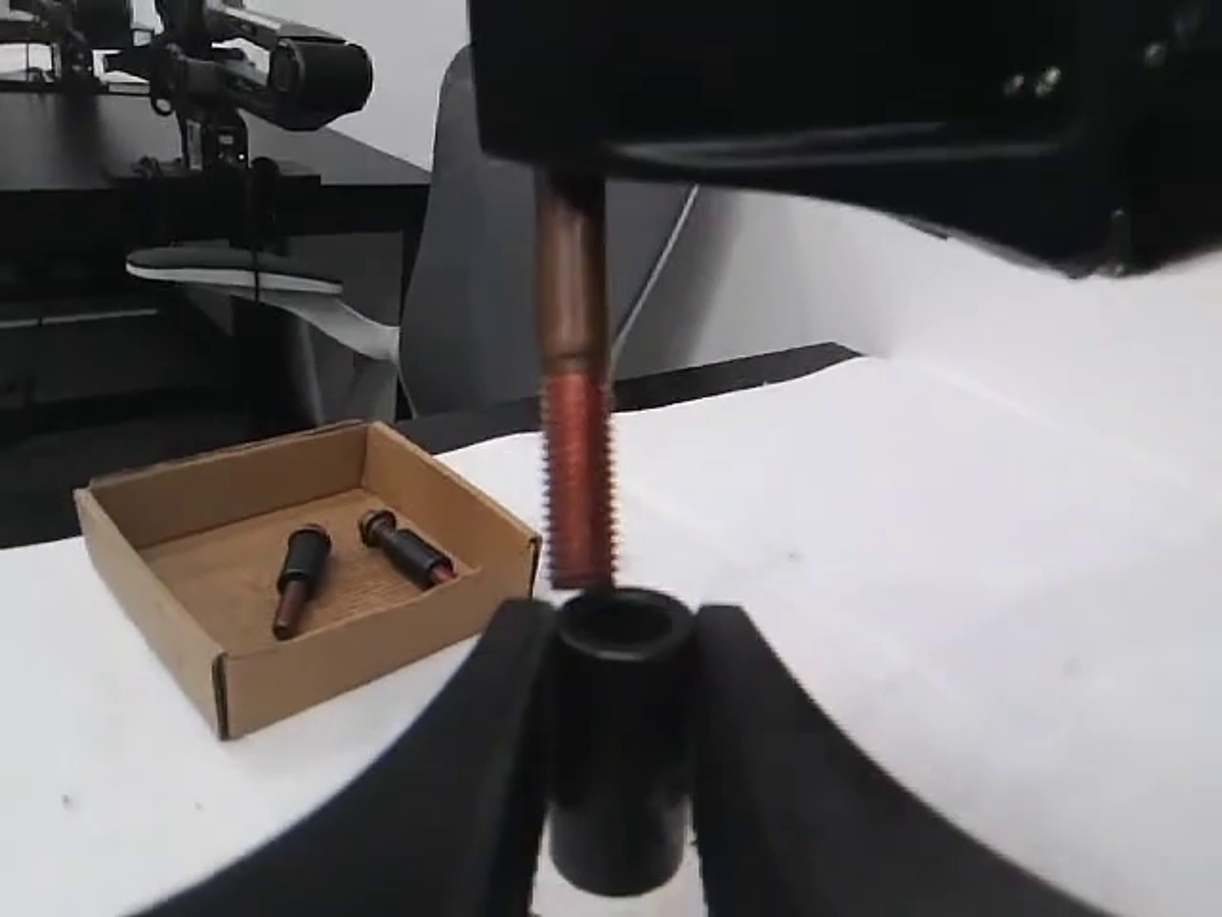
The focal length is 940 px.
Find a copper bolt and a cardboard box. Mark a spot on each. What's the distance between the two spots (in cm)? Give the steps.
Copper bolt: pixel (569, 237), depth ≈ 11.0 cm
Cardboard box: pixel (184, 535), depth ≈ 47.3 cm
Offset in the image plane ≈ 22.3 cm
Depth offset = 47.3 - 11.0 = 36.3 cm
Distance = √(offset in the image plane² + depth offset²) = √(22.3² + 36.3²) = 42.6 cm
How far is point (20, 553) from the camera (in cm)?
44.6
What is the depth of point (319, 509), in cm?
51.0
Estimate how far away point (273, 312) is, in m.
2.16
